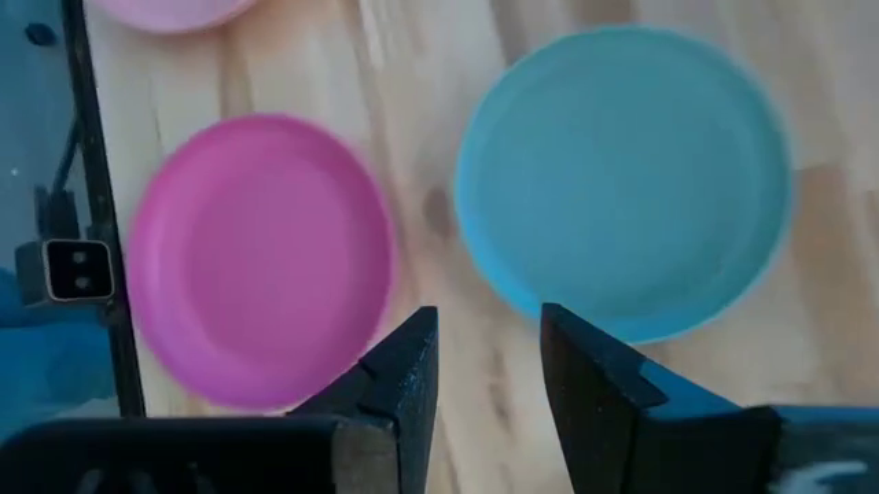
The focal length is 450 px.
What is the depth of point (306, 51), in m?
0.323
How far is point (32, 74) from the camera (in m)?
0.363
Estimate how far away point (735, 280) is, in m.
0.249
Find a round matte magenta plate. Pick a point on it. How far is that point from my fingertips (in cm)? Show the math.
Where the fingertips would meet: at (491, 323), depth ~ 10.9 cm
Round matte magenta plate: at (261, 260), depth ~ 31.8 cm
Ahead = object depth - fingertip depth = 31.8 - 10.9 = 20.9 cm
Right of the fingertips ~ -14.4 cm
Down from the fingertips ~ -1.0 cm
Distance = sqrt(ahead**2 + right**2 + down**2) = sqrt(20.9**2 + (-14.4)**2 + (-1.0)**2) = 25.4 cm
